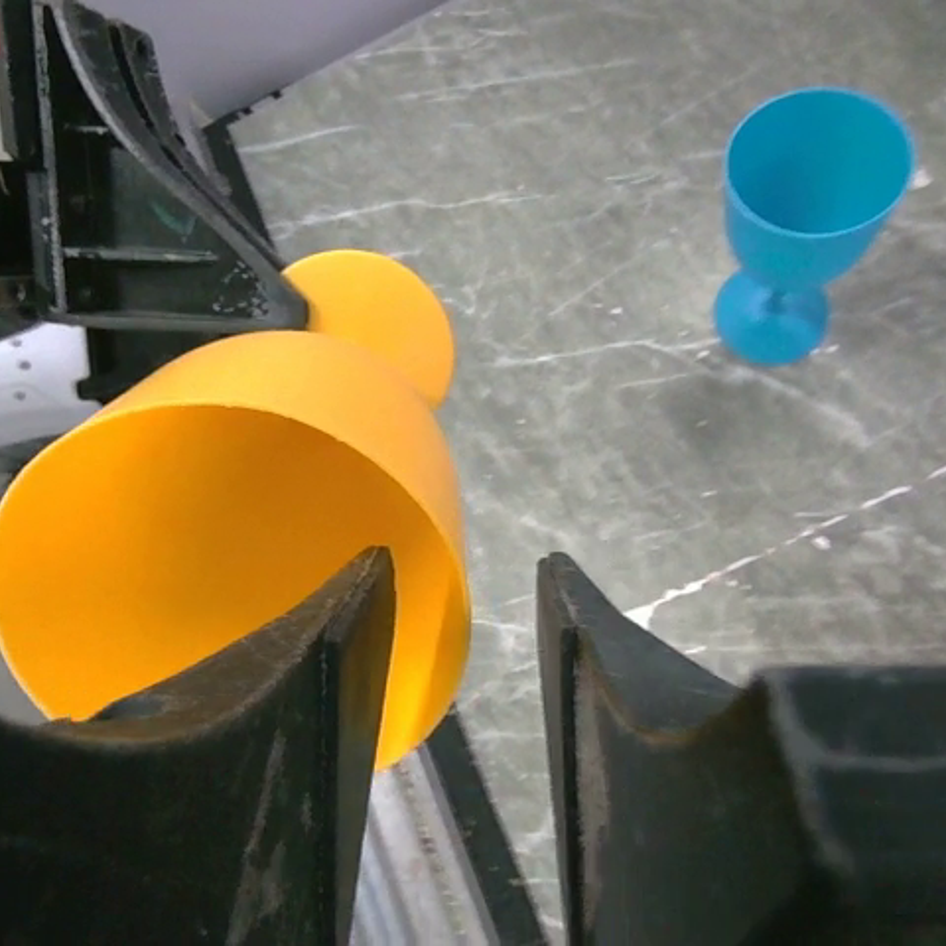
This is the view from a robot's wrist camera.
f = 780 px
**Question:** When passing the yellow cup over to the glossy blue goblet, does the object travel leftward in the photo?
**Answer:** no

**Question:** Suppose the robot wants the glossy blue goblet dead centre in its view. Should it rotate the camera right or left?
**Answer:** right

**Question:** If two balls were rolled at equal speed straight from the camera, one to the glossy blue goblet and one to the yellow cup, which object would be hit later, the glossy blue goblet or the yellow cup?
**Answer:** the glossy blue goblet

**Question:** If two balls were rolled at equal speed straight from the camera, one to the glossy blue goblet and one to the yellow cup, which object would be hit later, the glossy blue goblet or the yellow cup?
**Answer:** the glossy blue goblet

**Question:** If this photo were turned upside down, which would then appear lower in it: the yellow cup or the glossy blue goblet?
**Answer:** the glossy blue goblet

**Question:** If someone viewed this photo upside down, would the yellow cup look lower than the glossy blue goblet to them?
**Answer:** no

